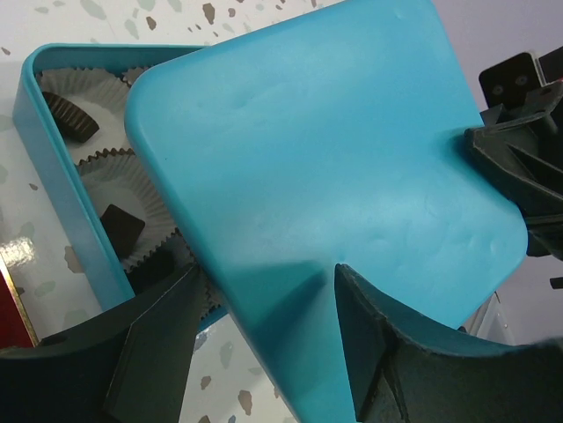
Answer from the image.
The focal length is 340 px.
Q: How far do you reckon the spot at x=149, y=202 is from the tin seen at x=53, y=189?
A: Best guess: 5.9 cm.
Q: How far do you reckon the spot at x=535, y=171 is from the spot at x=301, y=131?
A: Best guess: 15.9 cm.
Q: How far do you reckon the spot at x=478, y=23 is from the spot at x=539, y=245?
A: Best guess: 43.5 cm.
